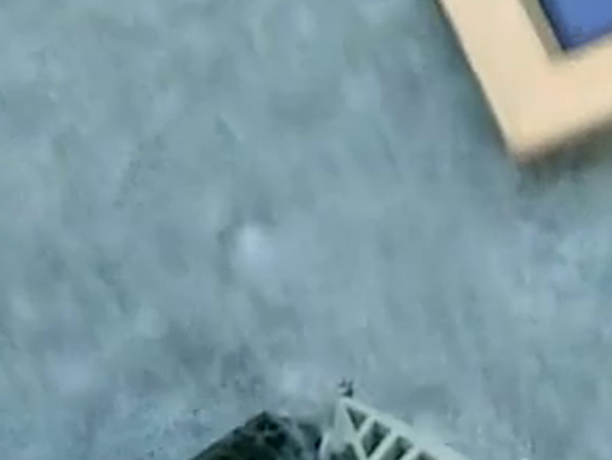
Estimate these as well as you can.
Distance of pixel <414, 222> from the lens? (in metres) Digits only. 0.137
Work out how far pixel <218, 91> is from the camera's viewpoint. (in metres) Digits only. 0.147
how far is pixel <545, 30> from pixel <72, 51> in real life
(in metres) Digits only. 0.073
